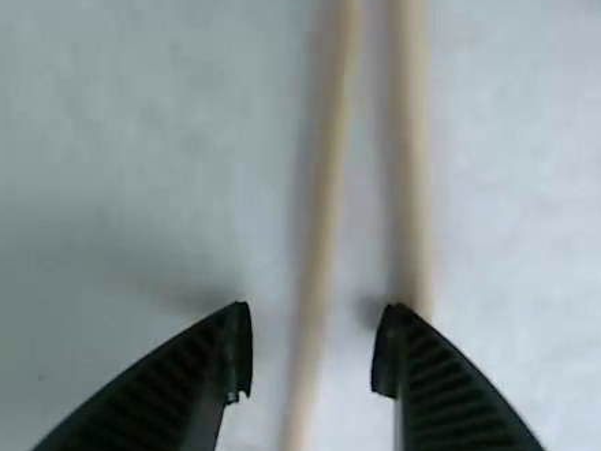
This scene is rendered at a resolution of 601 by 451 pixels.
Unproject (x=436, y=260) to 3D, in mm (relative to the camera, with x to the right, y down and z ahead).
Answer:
(30, 8, 137)

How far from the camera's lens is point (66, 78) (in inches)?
5.01

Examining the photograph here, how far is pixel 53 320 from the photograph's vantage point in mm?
142

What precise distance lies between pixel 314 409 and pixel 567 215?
0.073 meters

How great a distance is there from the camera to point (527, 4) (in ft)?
0.402

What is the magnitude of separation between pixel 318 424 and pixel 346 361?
1.9 cm

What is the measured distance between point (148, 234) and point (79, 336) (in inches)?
1.22

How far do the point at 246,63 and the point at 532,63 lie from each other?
57 mm

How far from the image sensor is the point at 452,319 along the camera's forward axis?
0.141 metres

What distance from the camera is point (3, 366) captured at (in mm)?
146

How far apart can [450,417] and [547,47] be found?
0.075m

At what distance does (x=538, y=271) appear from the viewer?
137mm

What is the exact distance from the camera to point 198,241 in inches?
5.40

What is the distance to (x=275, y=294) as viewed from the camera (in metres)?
0.141

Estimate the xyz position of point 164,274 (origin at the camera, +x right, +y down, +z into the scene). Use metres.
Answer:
(-0.031, 0.011, 0.139)

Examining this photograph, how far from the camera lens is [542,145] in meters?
0.130

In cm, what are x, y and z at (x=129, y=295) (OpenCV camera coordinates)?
(-3.9, 1.6, 14.0)

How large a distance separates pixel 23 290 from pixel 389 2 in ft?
0.332
